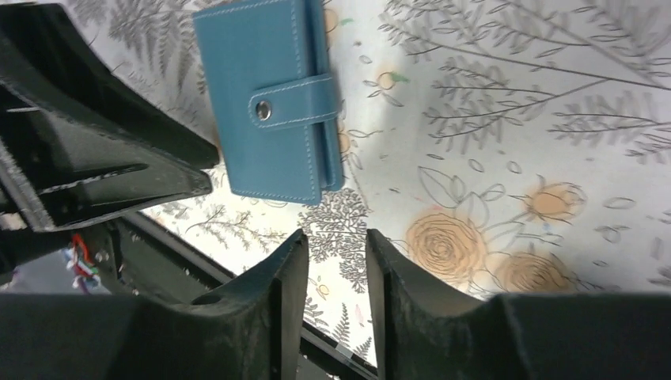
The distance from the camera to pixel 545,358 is 0.030 m.
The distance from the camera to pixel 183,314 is 0.041 m.
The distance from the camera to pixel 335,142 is 0.182 m.
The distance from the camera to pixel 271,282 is 0.087 m.
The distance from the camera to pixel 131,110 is 0.203 m.
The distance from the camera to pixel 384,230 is 0.190 m.
